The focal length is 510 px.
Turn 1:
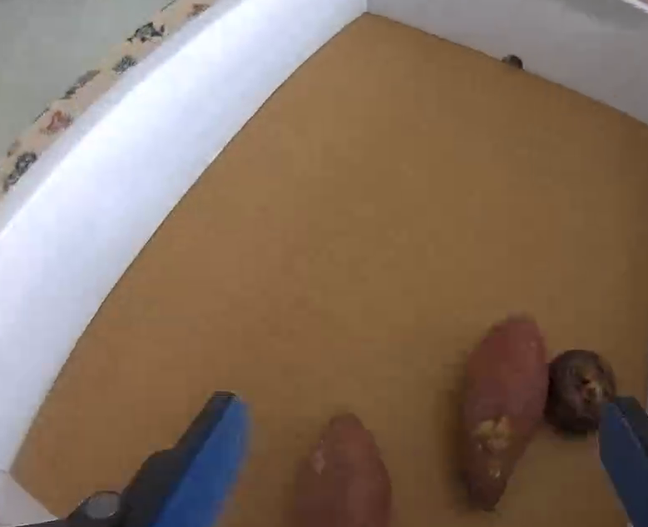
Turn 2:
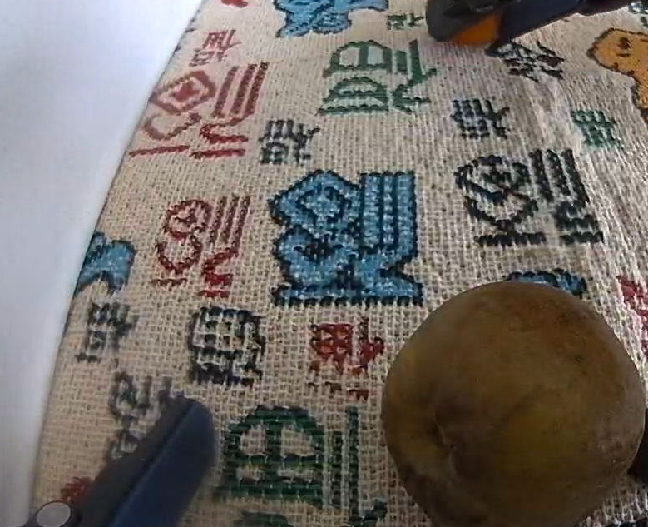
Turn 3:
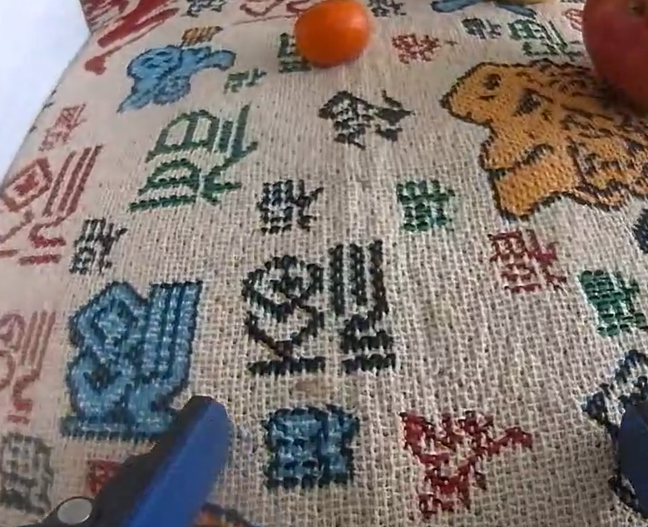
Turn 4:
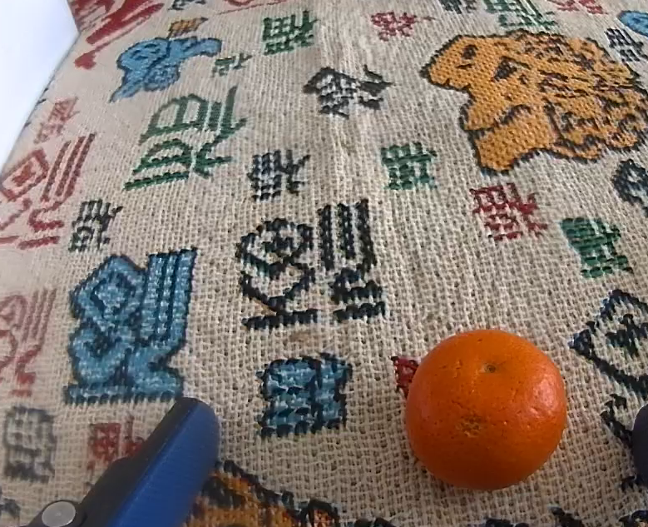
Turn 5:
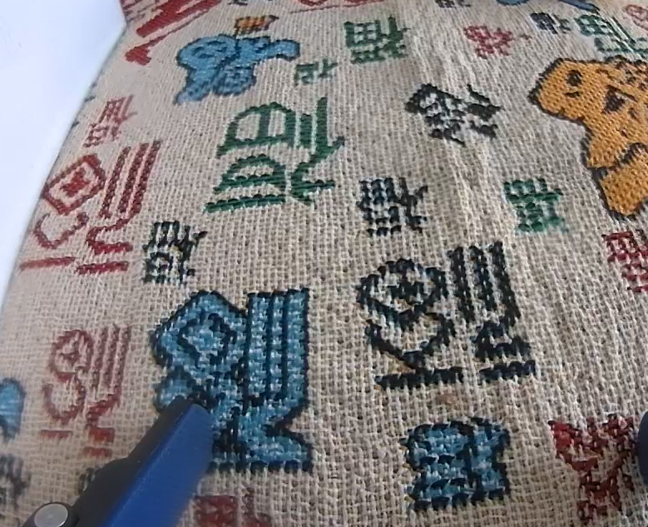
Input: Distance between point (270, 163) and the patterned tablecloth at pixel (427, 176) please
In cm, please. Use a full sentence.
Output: The estimated distance from the patterned tablecloth at pixel (427, 176) to point (270, 163) is 5.4cm.
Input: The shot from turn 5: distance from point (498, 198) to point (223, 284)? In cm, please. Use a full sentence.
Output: The actual distance between point (498, 198) and point (223, 284) is close to 8.5cm.
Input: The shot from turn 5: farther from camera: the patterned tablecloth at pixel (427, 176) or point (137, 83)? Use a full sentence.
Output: Of the patterned tablecloth at pixel (427, 176) and point (137, 83), the one sitting further away is point (137, 83).
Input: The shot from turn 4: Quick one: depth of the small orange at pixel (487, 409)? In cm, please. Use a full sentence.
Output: From the lens, the small orange at pixel (487, 409) is about 8.8cm away.
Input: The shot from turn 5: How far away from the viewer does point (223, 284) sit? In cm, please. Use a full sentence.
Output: From where the picture was taken, point (223, 284) is about 14.6cm away.
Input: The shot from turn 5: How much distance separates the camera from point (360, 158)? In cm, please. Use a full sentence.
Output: The distance between the lens and point (360, 158) is 16.7cm.
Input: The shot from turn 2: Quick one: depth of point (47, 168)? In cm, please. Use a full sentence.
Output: The depth of point (47, 168) is 14.2cm.
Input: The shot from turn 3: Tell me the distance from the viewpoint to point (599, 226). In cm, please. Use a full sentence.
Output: The depth at point (599, 226) is 14.3cm.
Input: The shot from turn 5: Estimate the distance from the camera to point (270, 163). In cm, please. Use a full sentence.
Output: Along the camera's viewing axis, point (270, 163) is 17.3cm out.
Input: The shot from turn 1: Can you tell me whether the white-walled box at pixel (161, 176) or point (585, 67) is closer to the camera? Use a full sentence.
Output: In the comparison between the white-walled box at pixel (161, 176) and point (585, 67), the closer to the camera is the white-walled box at pixel (161, 176).
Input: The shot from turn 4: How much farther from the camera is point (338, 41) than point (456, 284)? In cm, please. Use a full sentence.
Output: Measured from the camera, point (338, 41) sits behind point (456, 284) by 8.2cm.
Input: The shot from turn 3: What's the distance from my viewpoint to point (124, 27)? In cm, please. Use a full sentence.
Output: Along the camera's viewing axis, point (124, 27) is 27.9cm out.
